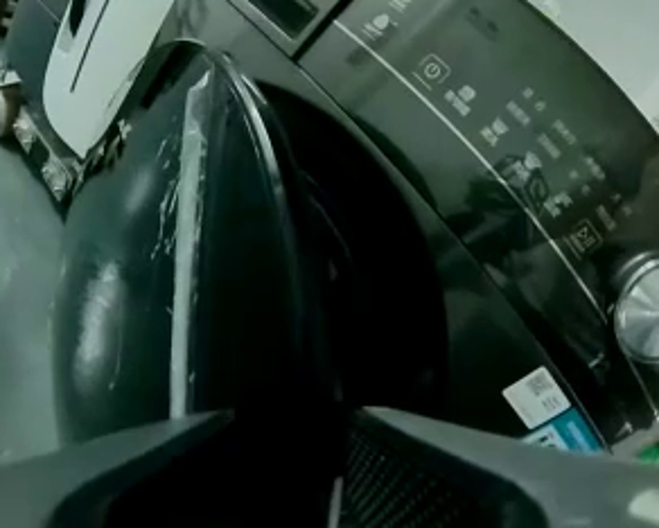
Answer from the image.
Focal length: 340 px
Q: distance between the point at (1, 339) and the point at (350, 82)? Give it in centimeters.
~79.8 centimeters
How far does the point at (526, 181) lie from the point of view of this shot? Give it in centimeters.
~18.5 centimeters
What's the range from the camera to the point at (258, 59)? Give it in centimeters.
~24.6 centimeters
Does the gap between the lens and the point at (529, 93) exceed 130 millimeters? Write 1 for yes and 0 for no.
1
